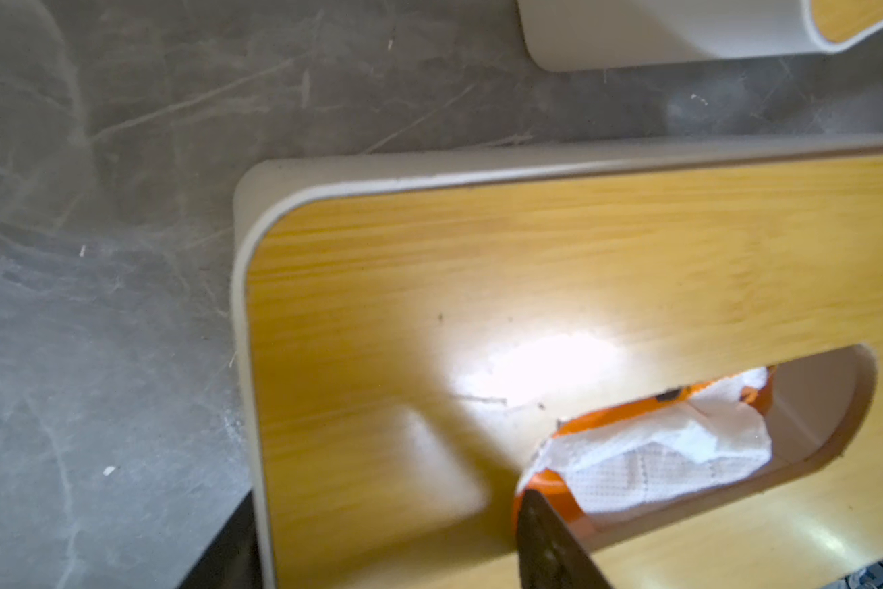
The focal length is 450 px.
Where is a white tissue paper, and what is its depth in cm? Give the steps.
Position in the image: (695, 446)
Edge pixels: (638, 417), (666, 499)
Span in the image = √((666 - 638)² + (499 - 417)²) = 87 px
Real span ≈ 2.2 cm
Distance = focal length × real span / span in the image = 450 × 2.2 / 87 = 11.4 cm
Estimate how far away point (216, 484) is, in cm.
17.2
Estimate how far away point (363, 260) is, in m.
0.073
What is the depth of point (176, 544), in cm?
17.2
